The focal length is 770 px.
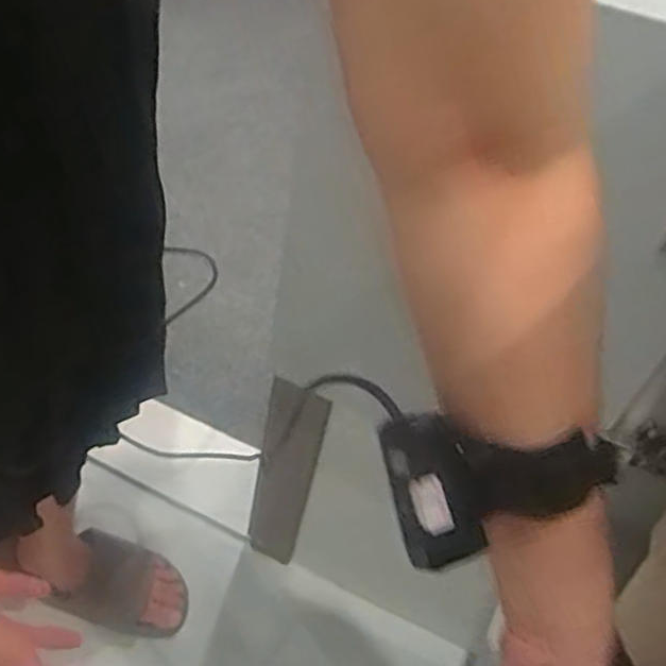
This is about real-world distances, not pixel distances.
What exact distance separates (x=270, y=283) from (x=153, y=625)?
28.87 inches

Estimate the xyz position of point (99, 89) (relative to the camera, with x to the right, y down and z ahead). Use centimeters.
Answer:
(-14.1, -14.5, 46.5)

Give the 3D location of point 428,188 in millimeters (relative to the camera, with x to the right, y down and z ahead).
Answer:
(36, -56, 320)

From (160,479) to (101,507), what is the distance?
90 mm

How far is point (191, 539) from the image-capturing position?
980mm

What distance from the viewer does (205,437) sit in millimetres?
1109

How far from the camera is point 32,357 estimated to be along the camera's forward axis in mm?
584

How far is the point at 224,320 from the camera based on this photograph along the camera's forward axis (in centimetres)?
134.0

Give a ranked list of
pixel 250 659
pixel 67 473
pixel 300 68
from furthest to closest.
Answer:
pixel 300 68
pixel 250 659
pixel 67 473

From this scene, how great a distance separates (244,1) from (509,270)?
1954 mm

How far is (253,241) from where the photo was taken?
1.499 m

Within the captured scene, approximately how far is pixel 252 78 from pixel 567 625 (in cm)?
181.8

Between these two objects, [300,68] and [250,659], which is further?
[300,68]

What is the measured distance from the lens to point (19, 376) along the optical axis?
58.6 centimetres

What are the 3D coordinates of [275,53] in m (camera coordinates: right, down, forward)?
(-0.158, -0.711, 2.066)

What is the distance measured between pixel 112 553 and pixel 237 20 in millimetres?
1542

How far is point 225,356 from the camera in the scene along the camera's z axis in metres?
1.281

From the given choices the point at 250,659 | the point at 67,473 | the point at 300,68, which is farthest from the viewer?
the point at 300,68

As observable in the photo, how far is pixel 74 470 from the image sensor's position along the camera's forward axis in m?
0.746

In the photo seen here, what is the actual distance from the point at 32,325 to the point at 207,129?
45.02 inches

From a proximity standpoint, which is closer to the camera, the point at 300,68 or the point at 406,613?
the point at 406,613

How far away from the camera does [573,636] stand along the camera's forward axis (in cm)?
37.4
